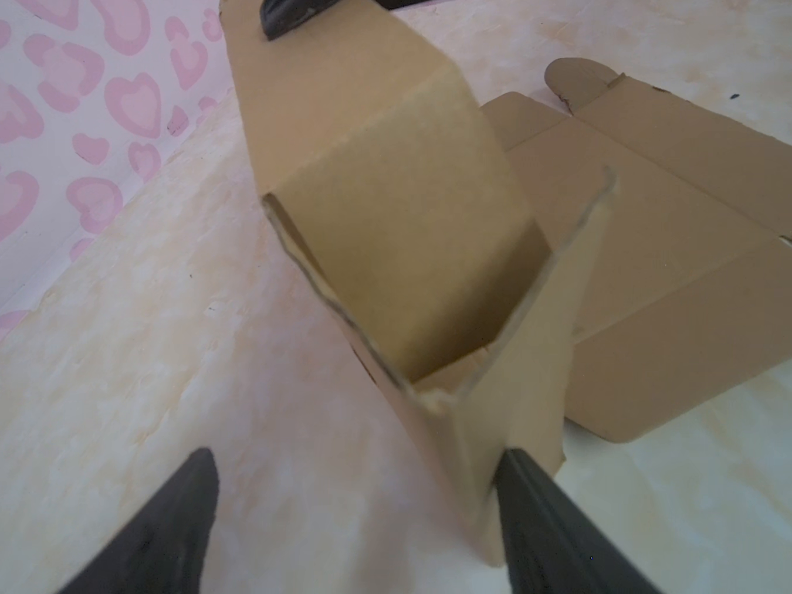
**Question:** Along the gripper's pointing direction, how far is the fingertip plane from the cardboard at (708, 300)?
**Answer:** 8.5 cm

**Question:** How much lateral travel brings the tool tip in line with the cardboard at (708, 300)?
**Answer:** 16.1 cm right

